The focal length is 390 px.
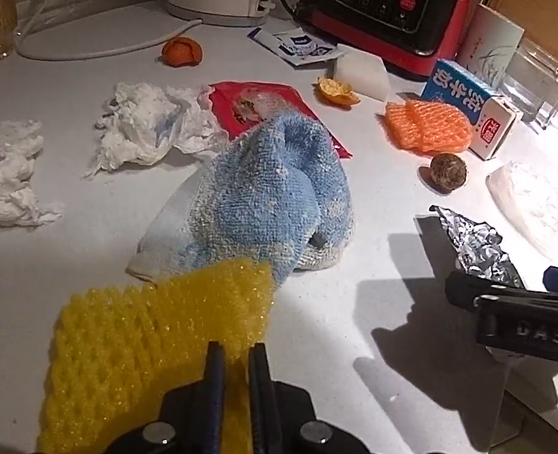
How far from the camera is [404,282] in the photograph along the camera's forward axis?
0.23 meters

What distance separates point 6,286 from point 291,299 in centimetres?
14.5

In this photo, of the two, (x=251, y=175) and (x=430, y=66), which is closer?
(x=251, y=175)

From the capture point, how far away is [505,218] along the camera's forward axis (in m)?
0.32

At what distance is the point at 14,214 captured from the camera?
0.17 metres

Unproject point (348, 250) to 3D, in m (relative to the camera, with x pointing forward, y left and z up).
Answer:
(0.232, -0.041, -0.014)

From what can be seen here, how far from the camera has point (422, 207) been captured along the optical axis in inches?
11.21

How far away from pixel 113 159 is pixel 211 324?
0.468 ft

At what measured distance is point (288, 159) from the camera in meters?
0.19

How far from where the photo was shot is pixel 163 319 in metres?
0.14

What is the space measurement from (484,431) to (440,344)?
56 millimetres

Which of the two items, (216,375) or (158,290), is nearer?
(216,375)

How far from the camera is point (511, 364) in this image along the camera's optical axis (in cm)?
20.2

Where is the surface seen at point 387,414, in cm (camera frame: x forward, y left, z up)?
(16.5, -5.3, -8.6)

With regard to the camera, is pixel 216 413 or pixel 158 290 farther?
pixel 158 290

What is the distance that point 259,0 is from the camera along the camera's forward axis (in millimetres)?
461

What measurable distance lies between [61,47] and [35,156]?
0.683 ft
